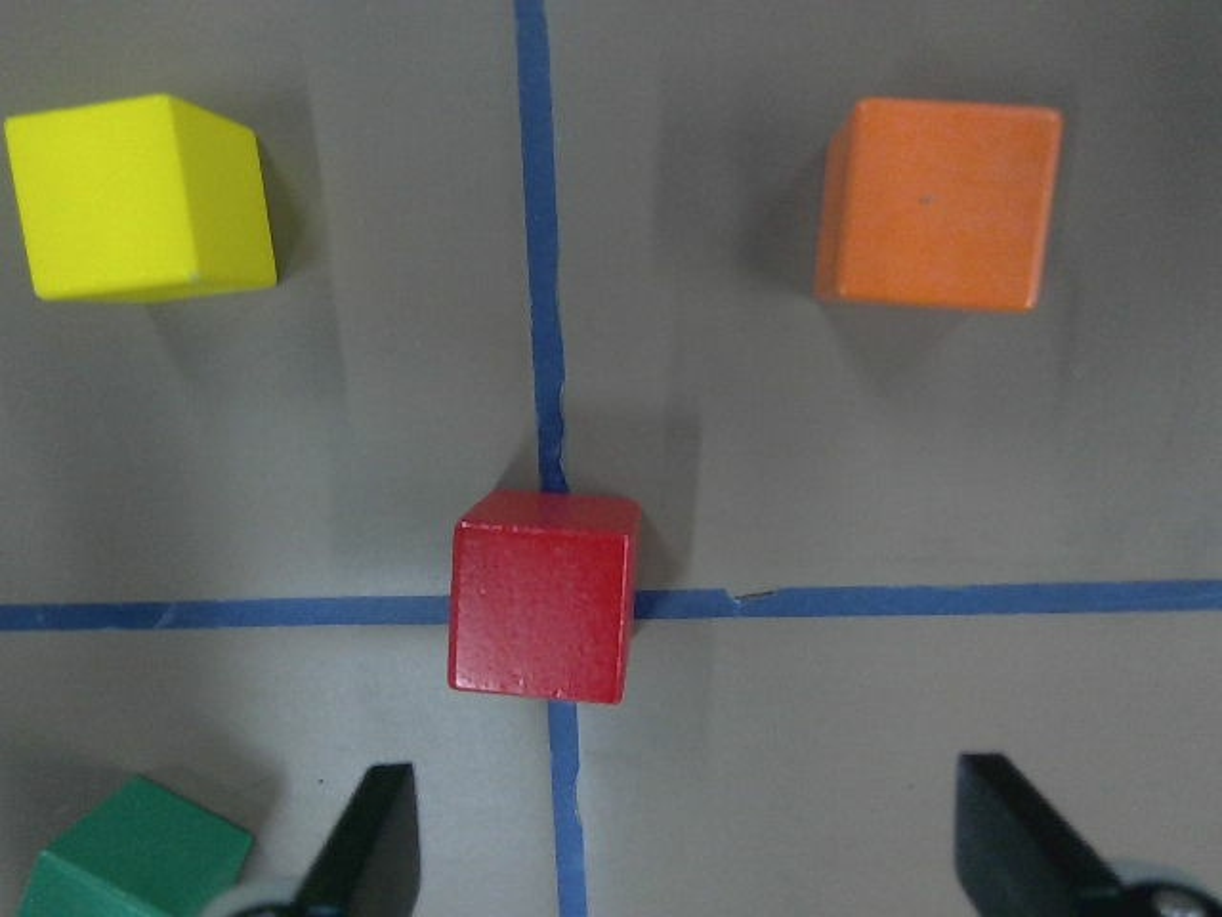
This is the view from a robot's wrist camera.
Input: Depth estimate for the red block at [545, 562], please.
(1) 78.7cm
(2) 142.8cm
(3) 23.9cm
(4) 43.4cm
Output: (3)
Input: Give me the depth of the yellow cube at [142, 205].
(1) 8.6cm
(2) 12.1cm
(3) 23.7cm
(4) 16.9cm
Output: (3)
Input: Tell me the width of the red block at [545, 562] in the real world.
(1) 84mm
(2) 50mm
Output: (2)
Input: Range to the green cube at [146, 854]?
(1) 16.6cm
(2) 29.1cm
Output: (2)
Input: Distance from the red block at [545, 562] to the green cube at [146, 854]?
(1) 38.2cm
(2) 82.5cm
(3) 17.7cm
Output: (3)
